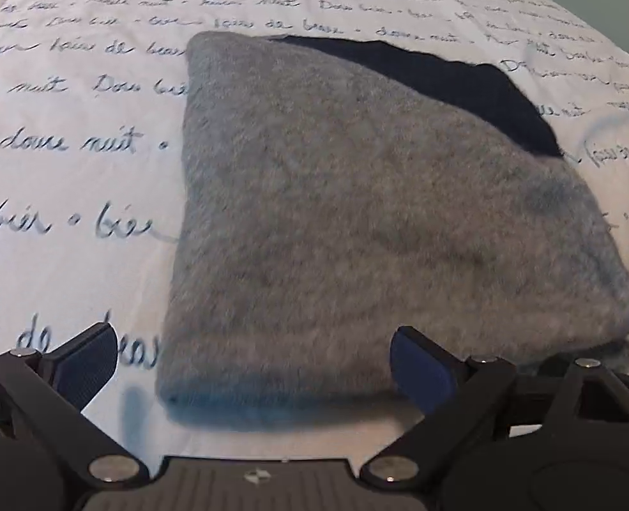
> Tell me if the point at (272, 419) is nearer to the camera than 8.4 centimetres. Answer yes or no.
No
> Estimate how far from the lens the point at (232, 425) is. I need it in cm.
Depth: 16.4 centimetres.
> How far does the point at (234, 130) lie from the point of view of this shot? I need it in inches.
Looks like 9.8 inches.
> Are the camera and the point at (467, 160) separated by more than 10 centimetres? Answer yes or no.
Yes
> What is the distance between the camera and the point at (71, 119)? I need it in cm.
It's 26.6 centimetres away.
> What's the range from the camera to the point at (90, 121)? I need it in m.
Around 0.266 metres.
